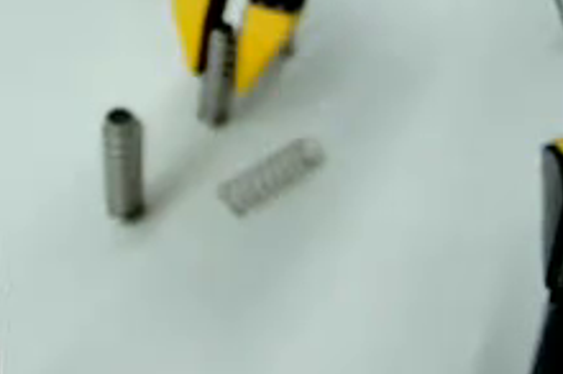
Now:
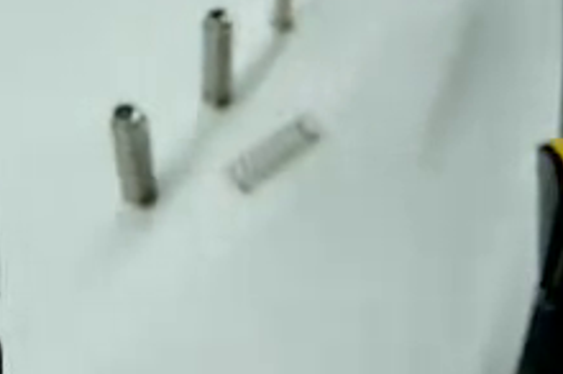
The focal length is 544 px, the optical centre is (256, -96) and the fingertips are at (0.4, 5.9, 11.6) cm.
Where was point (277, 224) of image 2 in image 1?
[274, 247]
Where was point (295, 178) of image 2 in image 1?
[293, 204]
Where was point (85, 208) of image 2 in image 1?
[76, 215]
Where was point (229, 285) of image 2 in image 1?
[220, 307]
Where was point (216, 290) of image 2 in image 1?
[207, 311]
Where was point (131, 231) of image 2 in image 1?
[122, 243]
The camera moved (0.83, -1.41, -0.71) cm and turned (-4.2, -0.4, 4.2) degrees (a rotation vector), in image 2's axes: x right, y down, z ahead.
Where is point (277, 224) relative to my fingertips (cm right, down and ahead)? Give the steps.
Match in image 1: (274, 247)
Lens distortion: too large to triangulate
Depth by eye ≈ 20.8 cm
Right of the camera ≈ 0.9 cm
Down from the camera ≈ 13.9 cm
Offset = (right, down, depth) - fingertips = (0.9, 13.9, 20.8) - (0.4, 5.9, 11.6) = (0.5, 8.0, 9.2) cm
Between the fingers? no
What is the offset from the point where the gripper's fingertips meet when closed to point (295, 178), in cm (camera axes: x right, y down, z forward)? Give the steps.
Match in image 1: (293, 204)
Lens distortion: too large to triangulate
Depth by eye ≈ 23.2 cm
Right of the camera ≈ 1.8 cm
Down from the camera ≈ 12.9 cm
Offset = (right, down, depth) - fingertips = (1.8, 12.9, 23.2) - (0.4, 5.9, 11.6) = (1.4, 7.0, 11.6) cm
Between the fingers? no
